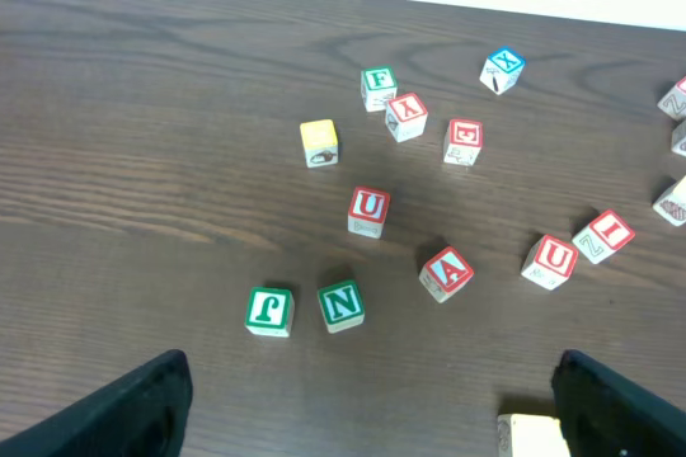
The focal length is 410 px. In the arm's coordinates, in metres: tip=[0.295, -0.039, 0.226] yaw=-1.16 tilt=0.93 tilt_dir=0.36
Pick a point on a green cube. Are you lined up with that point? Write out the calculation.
Green cube: at (271, 305)
Where the gripper would land if it went straight down: (343, 418)
Error right in the image ≈ -0.056 m
Error up in the image ≈ 0.075 m
Image right, in the arm's axes = (cos(yaw), sin(yaw)) = (cos(-1.16), sin(-1.16)) = (0.399, -0.917)
Image up, in the arm's axes = (-sin(yaw), cos(yaw)) = (0.917, 0.399)
Move = error right * image right + error up * image up = -0.056 * (0.399, -0.917) + 0.075 * (0.917, 0.399) = (0.046, 0.081) m
Goal = tip + move = (0.295, -0.039) + (0.046, 0.081) = (0.341, 0.042) m
Distance to move = sqrt(0.046^2 + 0.081^2) = 0.093 m
Lined up (within 0.02 m)? 0.093 >= 0.02, so no
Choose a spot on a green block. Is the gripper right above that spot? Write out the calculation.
Green block: at (338, 297)
Where the gripper would land if it went straight down: (343, 418)
Error right in the image ≈ -0.007 m
Error up in the image ≈ 0.083 m
Image right, in the arm's axes = (cos(yaw), sin(yaw)) = (cos(-1.16), sin(-1.16)) = (0.399, -0.917)
Image up, in the arm's axes = (-sin(yaw), cos(yaw)) = (0.917, 0.399)
Move = error right * image right + error up * image up = -0.007 * (0.399, -0.917) + 0.083 * (0.917, 0.399) = (0.073, 0.040) m
Goal = tip + move = (0.295, -0.039) + (0.073, 0.040) = (0.368, 0.001) m
Distance to move = sqrt(0.073^2 + 0.040^2) = 0.083 m
Lined up (within 0.02 m)? 0.083 >= 0.02, so no
